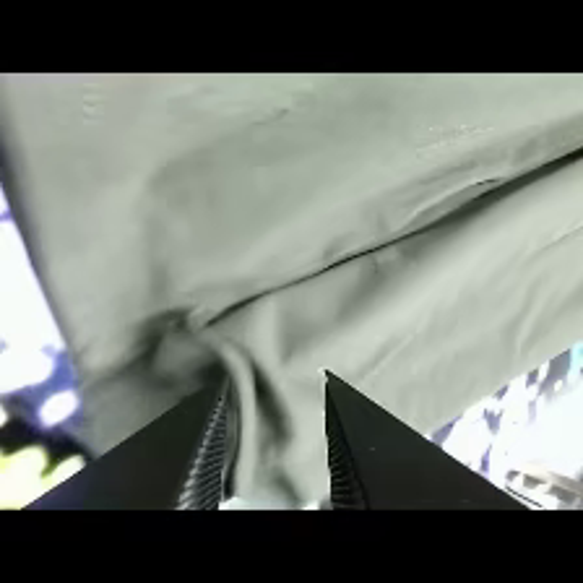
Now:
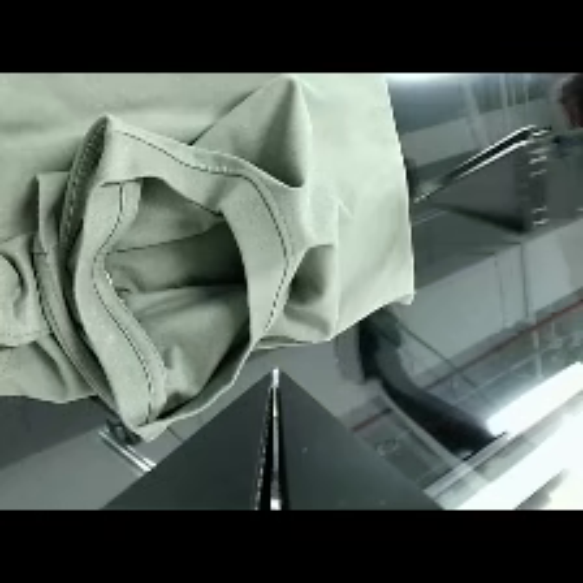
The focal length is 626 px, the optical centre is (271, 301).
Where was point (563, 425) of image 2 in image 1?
out of view
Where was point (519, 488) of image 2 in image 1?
out of view
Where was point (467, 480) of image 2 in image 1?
out of view
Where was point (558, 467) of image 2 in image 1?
out of view
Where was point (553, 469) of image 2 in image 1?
out of view
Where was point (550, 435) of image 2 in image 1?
out of view
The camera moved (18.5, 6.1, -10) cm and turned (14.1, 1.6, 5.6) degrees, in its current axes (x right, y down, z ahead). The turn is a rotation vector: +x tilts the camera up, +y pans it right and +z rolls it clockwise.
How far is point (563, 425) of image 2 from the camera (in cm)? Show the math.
In image 1: out of view, so can't triangulate
Depth ≈ 69.1 cm
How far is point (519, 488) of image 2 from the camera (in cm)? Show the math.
In image 1: out of view, so can't triangulate
Depth ≈ 64.5 cm
